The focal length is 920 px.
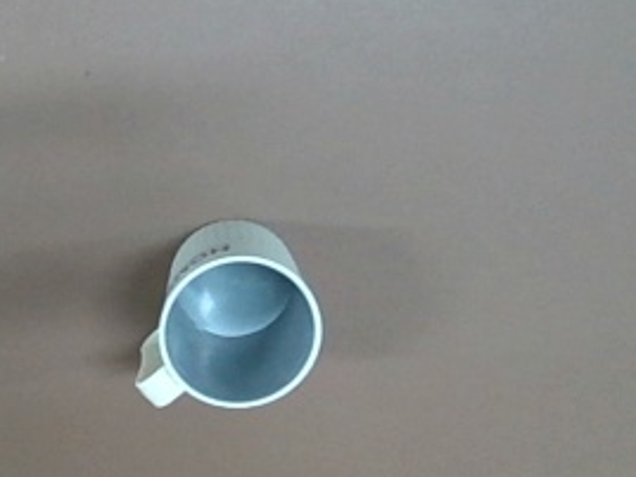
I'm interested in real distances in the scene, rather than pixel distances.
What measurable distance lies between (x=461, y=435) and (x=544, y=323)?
0.088 meters

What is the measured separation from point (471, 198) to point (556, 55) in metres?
0.094

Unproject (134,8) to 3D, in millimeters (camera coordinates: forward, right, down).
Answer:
(511, -105, -131)

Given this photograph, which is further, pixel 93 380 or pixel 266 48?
pixel 93 380

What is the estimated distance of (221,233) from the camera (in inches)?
20.83

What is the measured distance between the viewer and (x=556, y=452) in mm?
616

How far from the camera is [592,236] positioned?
1.899 ft

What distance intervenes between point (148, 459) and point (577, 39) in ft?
1.195

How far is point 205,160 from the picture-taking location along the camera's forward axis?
21.25 inches

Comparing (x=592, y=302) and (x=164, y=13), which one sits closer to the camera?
(x=164, y=13)

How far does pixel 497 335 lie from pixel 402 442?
0.091 m

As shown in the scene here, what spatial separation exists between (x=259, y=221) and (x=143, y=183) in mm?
73

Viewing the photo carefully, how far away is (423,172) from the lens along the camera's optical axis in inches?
21.92

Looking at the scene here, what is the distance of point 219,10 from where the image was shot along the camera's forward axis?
51.8 centimetres

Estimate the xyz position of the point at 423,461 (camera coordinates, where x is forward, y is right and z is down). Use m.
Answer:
(0.608, 0.065, 0.143)

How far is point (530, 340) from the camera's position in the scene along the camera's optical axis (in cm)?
59.3

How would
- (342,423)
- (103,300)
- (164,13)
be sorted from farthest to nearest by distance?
(342,423)
(103,300)
(164,13)

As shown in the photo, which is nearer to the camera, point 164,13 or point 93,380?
point 164,13

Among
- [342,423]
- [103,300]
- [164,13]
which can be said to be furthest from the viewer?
[342,423]

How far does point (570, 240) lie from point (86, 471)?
33.5 centimetres

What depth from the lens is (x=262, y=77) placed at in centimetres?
53.1

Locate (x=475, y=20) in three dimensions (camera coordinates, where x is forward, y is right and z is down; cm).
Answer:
(53.6, 8.7, -12.4)

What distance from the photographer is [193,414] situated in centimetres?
58.3
